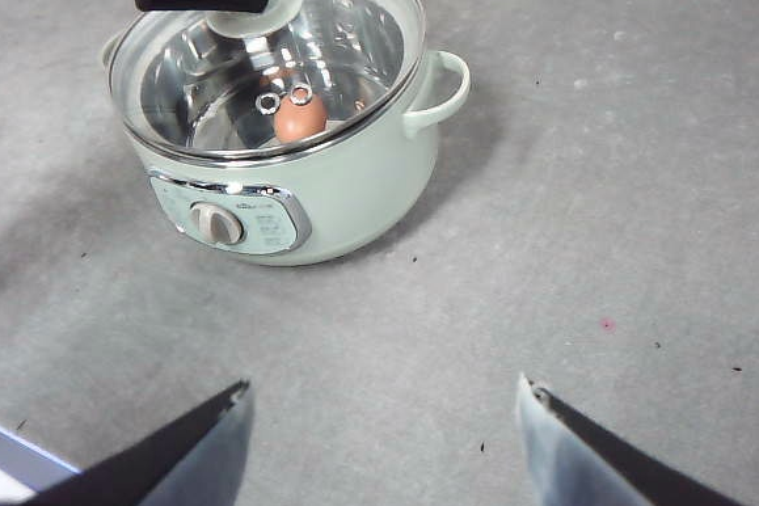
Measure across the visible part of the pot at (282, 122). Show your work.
Physical size ≈ 24.2 cm
Edge pixels: (145, 167), (462, 59)
Size in the image = √((462 - 145)² + (167 - 59)²) = 335 px
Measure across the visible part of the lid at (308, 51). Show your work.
Physical size ≈ 23.1 cm
Edge pixels: (123, 116), (422, 13)
Size in the image = √((422 - 123)² + (116 - 13)²) = 316 px
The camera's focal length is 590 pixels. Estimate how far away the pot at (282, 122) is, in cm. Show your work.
Depth = focal length × physical size / size in the image = 590 × 24.2 / 335 = 42.6 cm
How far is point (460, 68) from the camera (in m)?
0.433
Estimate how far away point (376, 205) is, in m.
0.446
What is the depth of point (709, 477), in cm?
37.4
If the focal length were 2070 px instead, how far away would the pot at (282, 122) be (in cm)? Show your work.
Depth = focal length × physical size / size in the image = 2070 × 24.2 / 335 = 149.5 cm
